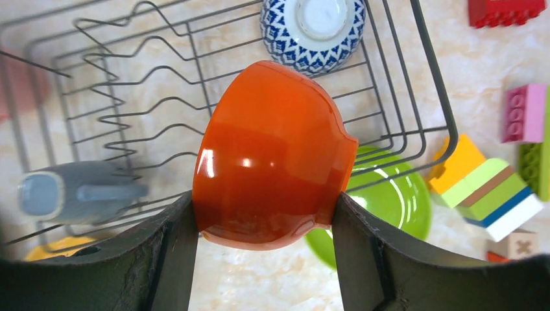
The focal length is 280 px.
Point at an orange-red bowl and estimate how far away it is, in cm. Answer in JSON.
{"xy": [272, 159], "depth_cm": 11.3}
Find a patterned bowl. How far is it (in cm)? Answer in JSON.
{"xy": [314, 26], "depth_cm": 26.5}
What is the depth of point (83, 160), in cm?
35.3
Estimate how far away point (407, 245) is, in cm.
7.9
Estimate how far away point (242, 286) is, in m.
0.341
